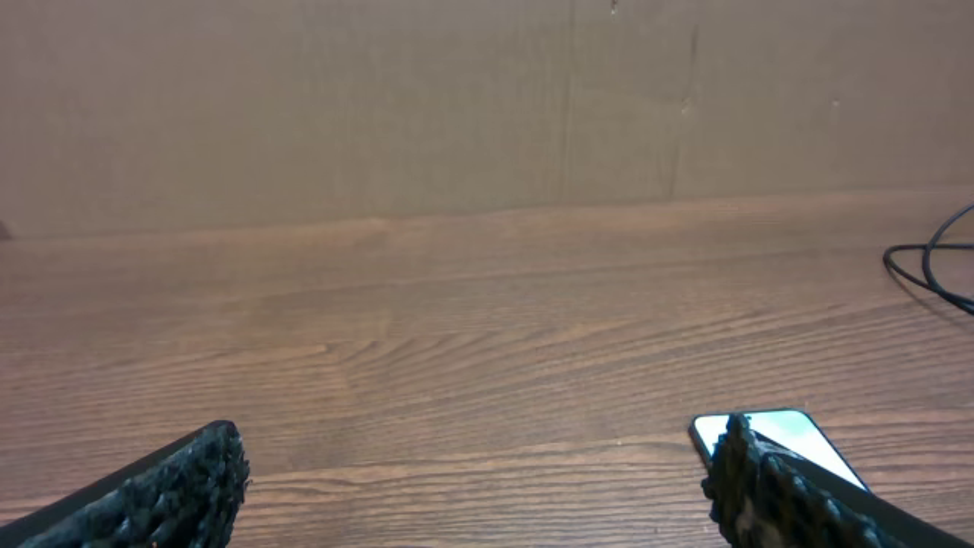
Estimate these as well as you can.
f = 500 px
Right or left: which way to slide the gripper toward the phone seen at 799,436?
Right.
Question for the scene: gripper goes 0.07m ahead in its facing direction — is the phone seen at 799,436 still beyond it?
Yep.
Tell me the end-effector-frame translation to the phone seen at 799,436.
Right by 0.186m, down by 0.142m, forward by 0.149m.
